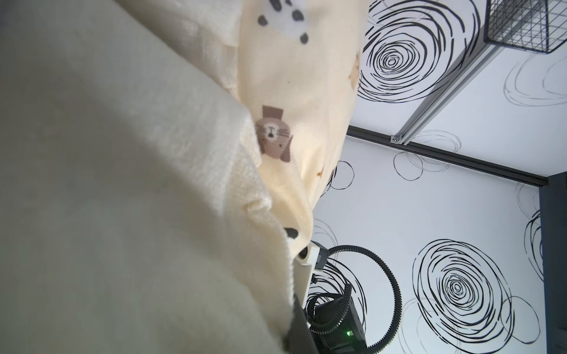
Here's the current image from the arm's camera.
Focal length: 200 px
Which of point (412, 171) and point (425, 306) is at the greater distance from the camera? -> point (412, 171)
Tell me how far into the scene point (474, 58) sits, measured from the camera. I need it in millimetres. -> 465 mm
Point (413, 18) vs point (471, 323), which is nearer the lens? -> point (413, 18)
Compute the depth of point (432, 121) in camera coordinates. I need it in millimetres. -> 693 mm
Estimate the camera's range to point (426, 135). I need it in millimetres. -> 759 mm
Estimate the distance that separates point (426, 135) and point (412, 171). I need it in millimetres. -> 137 mm
Measure the straight-line distance from point (471, 323) to point (413, 18). I need it in millimetres. -> 847 mm
